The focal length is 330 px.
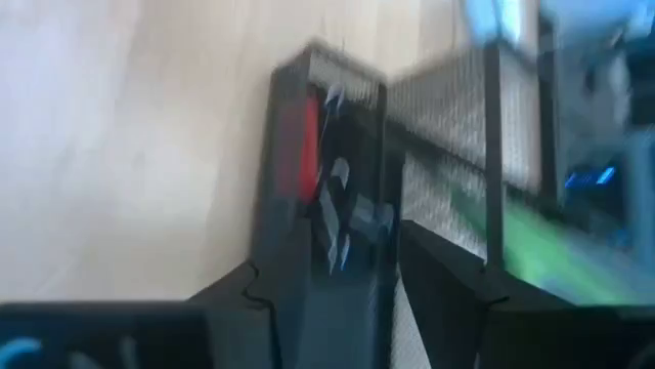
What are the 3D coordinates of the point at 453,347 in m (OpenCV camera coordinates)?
(0.028, 0.036, 0.073)

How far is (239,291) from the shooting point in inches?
2.42

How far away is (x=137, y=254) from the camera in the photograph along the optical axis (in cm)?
13.4

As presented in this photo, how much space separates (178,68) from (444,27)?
242 millimetres

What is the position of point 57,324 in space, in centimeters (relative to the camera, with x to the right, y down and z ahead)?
(-2.7, 1.4, 3.4)

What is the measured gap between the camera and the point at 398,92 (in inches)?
7.10

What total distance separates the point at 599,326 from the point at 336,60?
153 mm

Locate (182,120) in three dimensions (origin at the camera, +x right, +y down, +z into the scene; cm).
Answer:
(-6.5, -2.9, 14.9)

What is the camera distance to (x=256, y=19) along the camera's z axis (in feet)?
0.58

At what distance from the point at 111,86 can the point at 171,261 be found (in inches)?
2.98

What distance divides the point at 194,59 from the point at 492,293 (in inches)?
6.02

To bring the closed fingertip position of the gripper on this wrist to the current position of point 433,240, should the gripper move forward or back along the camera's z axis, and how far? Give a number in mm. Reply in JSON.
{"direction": "back", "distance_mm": 19}

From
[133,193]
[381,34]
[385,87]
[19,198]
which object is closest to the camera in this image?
[19,198]

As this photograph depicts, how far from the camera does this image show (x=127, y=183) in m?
0.13

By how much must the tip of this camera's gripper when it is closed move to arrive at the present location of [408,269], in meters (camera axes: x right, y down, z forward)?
(0.013, 0.006, -0.012)

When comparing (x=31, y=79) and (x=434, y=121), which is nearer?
(x=31, y=79)

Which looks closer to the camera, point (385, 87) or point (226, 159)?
point (226, 159)

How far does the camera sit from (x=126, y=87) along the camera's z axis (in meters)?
0.14

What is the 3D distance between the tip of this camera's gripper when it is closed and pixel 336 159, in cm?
6.3

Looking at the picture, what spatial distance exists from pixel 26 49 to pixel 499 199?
0.19 metres

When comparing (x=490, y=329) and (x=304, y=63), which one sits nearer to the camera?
(x=490, y=329)

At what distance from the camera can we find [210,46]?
0.16 meters

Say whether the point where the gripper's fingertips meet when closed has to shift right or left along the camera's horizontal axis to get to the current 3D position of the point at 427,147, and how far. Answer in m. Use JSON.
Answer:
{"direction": "right", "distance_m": 0.040}

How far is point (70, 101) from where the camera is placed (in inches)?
4.89

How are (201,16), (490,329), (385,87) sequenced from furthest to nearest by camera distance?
1. (385,87)
2. (201,16)
3. (490,329)

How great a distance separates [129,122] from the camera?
0.14 meters

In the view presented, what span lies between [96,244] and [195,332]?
118 mm
